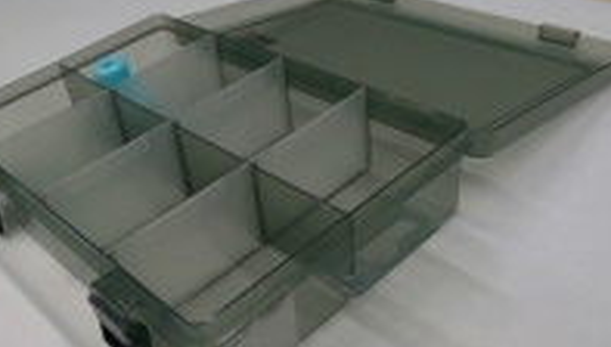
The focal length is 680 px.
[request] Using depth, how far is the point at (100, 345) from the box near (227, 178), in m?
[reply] It's about 0.075 m.
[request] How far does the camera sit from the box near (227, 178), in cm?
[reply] The camera is 23.9 cm from the box near (227, 178).
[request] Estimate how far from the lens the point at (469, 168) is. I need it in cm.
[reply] The point at (469, 168) sits about 29.8 cm away.
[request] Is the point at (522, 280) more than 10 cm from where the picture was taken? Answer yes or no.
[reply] Yes.
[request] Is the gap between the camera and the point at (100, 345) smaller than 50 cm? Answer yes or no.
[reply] Yes.
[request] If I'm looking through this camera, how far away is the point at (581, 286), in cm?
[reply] I'd say 23.8 cm.
